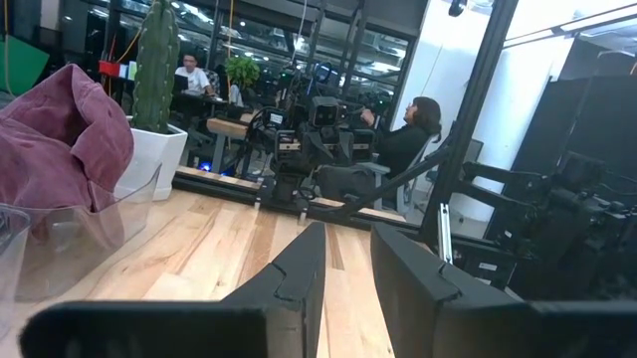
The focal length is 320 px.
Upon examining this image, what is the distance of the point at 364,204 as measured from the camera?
754 millimetres

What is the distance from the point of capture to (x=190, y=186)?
728mm

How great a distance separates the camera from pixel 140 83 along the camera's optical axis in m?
0.580

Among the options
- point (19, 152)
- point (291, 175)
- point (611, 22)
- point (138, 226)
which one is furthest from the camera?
point (611, 22)

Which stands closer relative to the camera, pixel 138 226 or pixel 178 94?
pixel 138 226

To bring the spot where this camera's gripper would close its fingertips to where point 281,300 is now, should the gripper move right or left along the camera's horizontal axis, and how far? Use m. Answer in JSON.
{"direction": "left", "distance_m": 0.017}

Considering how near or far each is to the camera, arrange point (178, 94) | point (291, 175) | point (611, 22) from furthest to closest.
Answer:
point (178, 94) > point (611, 22) > point (291, 175)

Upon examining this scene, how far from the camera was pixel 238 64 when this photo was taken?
2.027 meters

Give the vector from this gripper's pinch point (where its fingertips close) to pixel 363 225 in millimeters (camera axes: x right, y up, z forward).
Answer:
(92, -84, 657)

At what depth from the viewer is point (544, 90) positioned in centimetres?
256.1

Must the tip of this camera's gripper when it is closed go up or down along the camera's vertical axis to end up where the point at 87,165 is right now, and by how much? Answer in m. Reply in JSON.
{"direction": "up", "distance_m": 0.037}

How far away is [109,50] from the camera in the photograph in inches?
167.52

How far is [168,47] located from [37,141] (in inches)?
12.37

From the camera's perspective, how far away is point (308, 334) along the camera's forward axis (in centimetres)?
6.5

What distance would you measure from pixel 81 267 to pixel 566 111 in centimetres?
290.5

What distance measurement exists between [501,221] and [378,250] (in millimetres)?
903

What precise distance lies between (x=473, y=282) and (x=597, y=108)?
2737 millimetres

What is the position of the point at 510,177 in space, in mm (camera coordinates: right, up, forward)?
(476, 11, 804)

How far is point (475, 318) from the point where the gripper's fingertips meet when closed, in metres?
0.062

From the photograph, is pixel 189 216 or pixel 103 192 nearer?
pixel 103 192

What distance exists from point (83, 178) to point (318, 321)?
376 mm

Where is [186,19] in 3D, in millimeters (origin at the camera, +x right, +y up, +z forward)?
(-1774, 2155, 4232)

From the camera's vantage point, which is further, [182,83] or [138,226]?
[182,83]

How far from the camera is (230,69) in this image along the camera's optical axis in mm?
2044

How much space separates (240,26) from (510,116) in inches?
138.23

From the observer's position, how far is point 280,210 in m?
0.737

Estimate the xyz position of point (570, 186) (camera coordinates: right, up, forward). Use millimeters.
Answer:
(574, -10, 731)
